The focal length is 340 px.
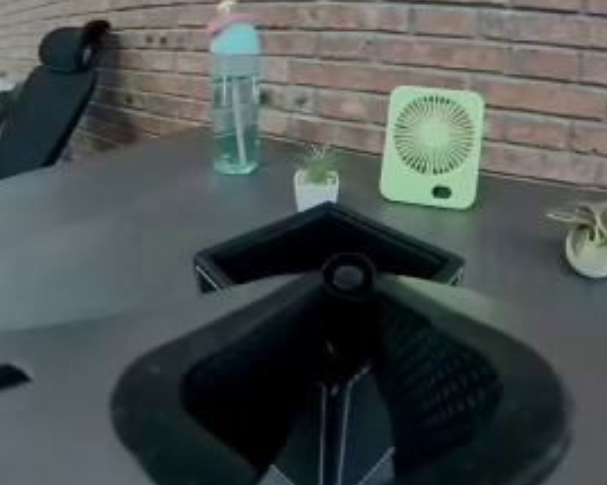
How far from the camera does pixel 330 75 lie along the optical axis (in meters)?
0.607

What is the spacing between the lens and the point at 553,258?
0.337m

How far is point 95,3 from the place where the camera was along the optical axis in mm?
863

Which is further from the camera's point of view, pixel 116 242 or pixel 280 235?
pixel 116 242

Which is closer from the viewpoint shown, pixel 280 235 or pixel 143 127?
pixel 280 235

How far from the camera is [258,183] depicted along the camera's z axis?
1.737 ft

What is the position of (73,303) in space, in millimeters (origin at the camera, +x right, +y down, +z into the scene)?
(-206, 67, 302)

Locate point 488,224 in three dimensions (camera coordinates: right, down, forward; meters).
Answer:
(0.235, -0.011, 0.408)

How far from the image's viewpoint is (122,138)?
1036 millimetres

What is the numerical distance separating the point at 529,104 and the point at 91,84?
3.240ft

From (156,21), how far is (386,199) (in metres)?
0.790

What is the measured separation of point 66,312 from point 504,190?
58.0cm

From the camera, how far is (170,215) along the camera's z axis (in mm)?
443

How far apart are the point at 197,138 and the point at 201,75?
18.2 cm

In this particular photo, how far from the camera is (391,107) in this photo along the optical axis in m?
0.436

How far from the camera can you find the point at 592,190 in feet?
1.540

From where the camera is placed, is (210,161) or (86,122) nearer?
(210,161)
